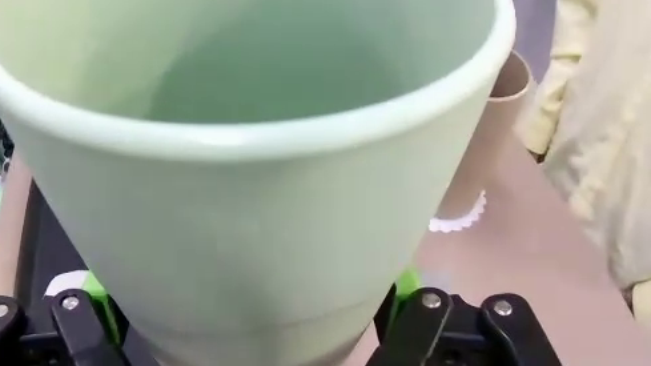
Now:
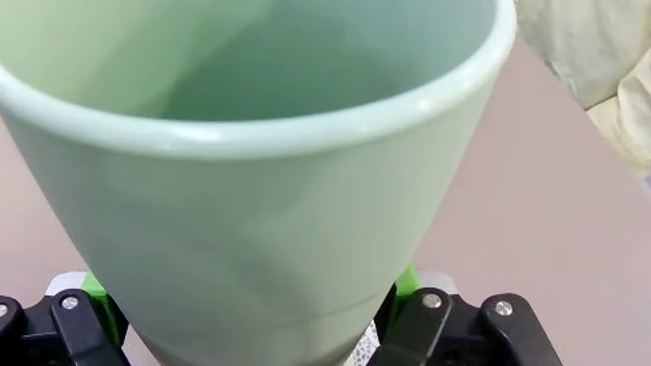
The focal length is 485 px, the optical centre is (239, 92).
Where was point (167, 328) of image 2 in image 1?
on the gripper
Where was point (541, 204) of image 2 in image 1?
out of view
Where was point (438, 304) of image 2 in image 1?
on the gripper
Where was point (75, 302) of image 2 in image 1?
on the gripper
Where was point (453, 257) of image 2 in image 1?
out of view
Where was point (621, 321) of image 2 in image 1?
out of view
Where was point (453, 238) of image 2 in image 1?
out of view
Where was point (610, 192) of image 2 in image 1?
out of view
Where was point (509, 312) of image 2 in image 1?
on the gripper
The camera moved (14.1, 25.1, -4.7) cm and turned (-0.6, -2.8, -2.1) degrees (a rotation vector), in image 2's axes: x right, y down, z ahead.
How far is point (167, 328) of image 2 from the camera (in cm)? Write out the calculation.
Match in image 1: it moves with the camera, so can't triangulate
Estimated depth ≈ 8.0 cm
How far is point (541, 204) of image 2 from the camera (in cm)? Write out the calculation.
Match in image 1: out of view, so can't triangulate
Estimated depth ≈ 21.9 cm
